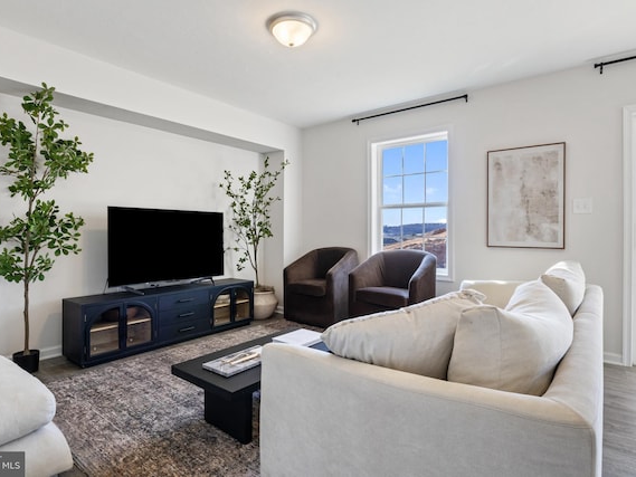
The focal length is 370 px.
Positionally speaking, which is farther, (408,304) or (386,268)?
(386,268)

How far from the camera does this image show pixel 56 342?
3.13m

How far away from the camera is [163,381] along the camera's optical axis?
259 cm

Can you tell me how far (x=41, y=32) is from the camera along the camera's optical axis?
8.51 ft

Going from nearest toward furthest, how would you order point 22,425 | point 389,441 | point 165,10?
point 389,441, point 22,425, point 165,10

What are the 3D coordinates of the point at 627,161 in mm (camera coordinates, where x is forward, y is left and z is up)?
(3078, -2523, 629)

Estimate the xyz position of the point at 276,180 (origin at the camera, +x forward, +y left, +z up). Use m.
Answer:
(4.92, 0.56, 0.78)

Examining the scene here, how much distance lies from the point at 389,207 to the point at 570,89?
203 cm

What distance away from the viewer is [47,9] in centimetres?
233

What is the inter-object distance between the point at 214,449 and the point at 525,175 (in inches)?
134

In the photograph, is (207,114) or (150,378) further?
(207,114)

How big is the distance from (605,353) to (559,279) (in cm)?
217

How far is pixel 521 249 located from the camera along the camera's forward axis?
3.54m

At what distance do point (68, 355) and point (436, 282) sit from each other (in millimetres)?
3521

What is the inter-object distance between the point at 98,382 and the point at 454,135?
390 centimetres

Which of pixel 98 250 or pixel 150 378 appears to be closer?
pixel 150 378

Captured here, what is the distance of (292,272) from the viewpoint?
4.36m

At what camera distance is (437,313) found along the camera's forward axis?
1.14m

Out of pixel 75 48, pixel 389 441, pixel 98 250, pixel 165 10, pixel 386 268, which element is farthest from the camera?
pixel 386 268

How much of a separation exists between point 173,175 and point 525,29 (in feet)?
11.3

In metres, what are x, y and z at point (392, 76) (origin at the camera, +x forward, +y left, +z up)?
(3.43, -0.69, 1.51)

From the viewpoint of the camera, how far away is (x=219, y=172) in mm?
4463

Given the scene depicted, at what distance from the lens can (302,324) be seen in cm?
423
